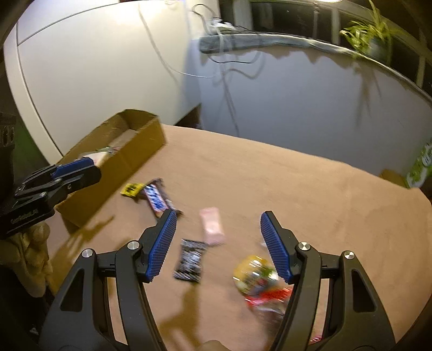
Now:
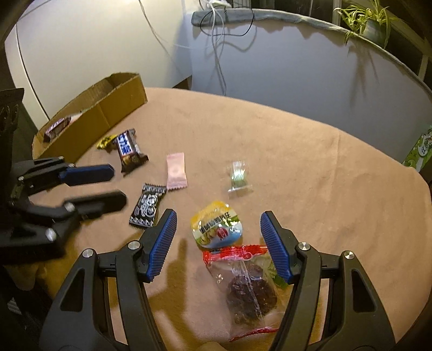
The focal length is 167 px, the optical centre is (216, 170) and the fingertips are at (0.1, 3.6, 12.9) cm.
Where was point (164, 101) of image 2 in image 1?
[185, 144]
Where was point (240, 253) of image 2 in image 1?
[277, 296]
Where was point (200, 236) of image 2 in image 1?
[245, 286]
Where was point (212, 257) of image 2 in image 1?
[254, 301]
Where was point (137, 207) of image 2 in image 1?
[180, 263]
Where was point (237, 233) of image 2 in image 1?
[273, 280]
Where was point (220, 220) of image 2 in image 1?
[259, 271]
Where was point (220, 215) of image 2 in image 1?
[258, 267]
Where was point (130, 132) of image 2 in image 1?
[159, 184]
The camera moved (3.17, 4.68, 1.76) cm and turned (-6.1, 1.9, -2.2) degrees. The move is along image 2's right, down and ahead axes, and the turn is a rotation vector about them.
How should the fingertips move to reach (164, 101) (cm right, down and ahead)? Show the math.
In image 1: (185, 144)
Lens distortion: too large to triangulate
Estimated depth ≈ 29.1 cm
Right of the camera ≈ -10.0 cm
Down from the camera ≈ -13.1 cm
Offset = (right, down, depth) − fingertips = (-10.0, -13.1, 29.1) − (0.1, 3.6, 12.9) = (-10.1, -16.7, 16.2) cm
Would closing now pinch that exact spot? no
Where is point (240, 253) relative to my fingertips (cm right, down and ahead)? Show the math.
In image 1: (277, 296)
Lens distortion: too large to triangulate
Estimated depth ≈ 11.4 cm
Right of the camera ≈ 1.8 cm
Down from the camera ≈ 6.3 cm
Offset = (right, down, depth) − fingertips = (1.8, 6.3, 11.4) − (0.1, 3.6, 12.9) = (1.7, 2.7, -1.5) cm
Would closing now pinch that exact spot? no
